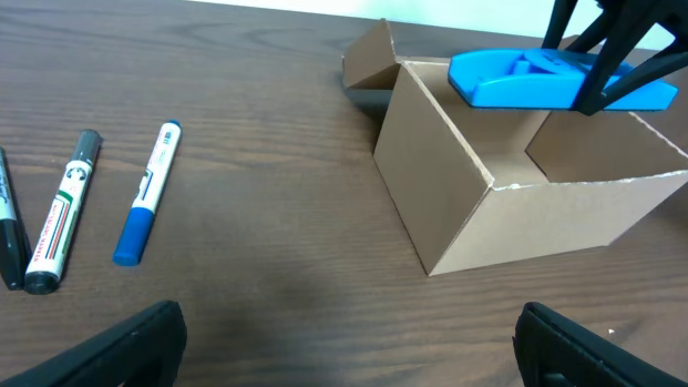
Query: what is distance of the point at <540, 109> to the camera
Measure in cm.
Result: The camera is 23.8 centimetres from the point at <540, 109>.
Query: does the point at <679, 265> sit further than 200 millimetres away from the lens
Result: Yes.
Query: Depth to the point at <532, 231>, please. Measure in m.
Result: The camera is 0.252 metres from the point at <532, 231>.
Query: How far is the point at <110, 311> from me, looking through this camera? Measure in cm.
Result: Roughly 21.0 centimetres from the viewpoint.
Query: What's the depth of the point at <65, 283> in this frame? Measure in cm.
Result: 21.6 centimetres, roughly.
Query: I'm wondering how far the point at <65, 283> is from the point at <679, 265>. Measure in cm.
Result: Close to 49.1 centimetres.
